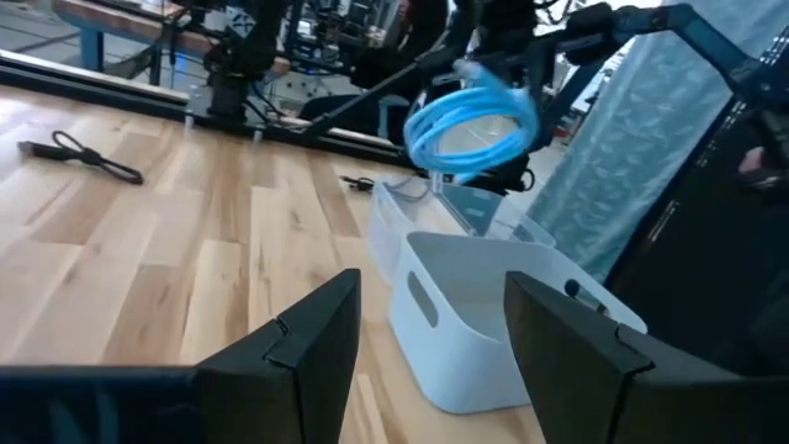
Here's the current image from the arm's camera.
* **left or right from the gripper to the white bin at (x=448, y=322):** right
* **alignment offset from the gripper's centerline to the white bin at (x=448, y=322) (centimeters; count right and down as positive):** (2.5, 10.3)
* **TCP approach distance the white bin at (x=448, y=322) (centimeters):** 14.2
